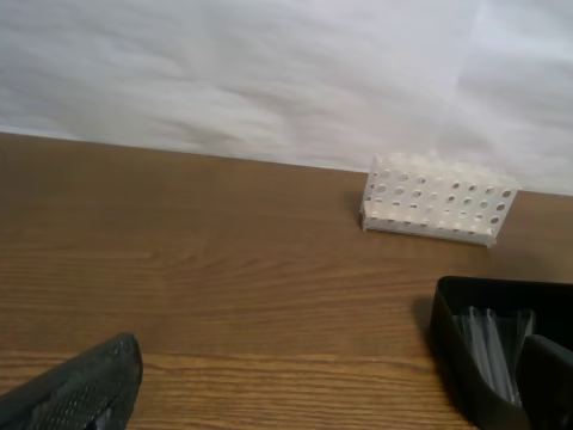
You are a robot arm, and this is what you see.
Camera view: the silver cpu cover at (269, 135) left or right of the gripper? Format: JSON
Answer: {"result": null}
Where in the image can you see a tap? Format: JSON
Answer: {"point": null}
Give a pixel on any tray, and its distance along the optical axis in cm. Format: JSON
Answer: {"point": [460, 346], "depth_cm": 30.7}
